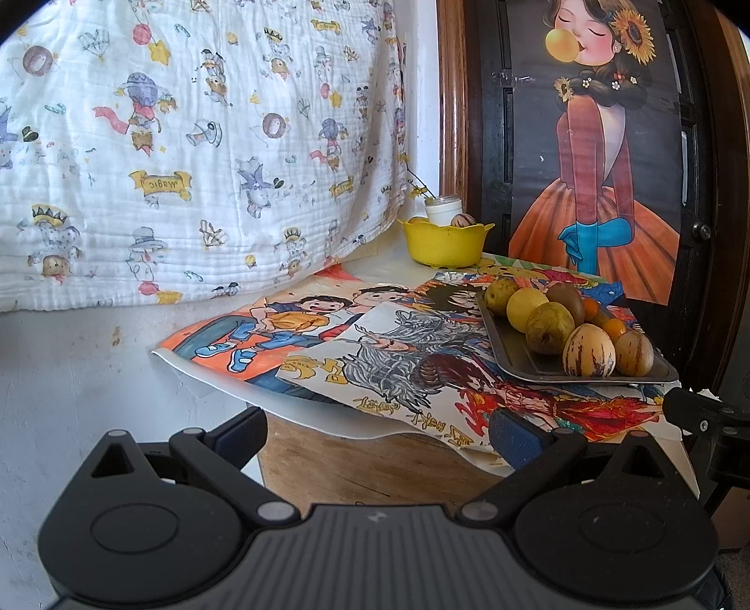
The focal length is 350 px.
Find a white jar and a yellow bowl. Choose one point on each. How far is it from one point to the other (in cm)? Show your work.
White jar: pixel (441, 210), depth ~ 69.5 cm
Yellow bowl: pixel (436, 246), depth ~ 70.2 cm
Offset across the image ~ 7.8 cm
Depth offset = 70.2 - 69.5 = 0.7 cm
Total distance = sqrt(offset across the image**2 + depth offset**2) = sqrt(7.8**2 + 0.7**2) = 7.8 cm
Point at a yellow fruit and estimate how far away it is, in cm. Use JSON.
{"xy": [524, 299], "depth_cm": 37.9}
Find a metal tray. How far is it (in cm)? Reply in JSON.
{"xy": [551, 367], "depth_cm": 31.0}
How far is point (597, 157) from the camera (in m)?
0.81
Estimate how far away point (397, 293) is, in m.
0.55
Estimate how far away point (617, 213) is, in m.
0.84
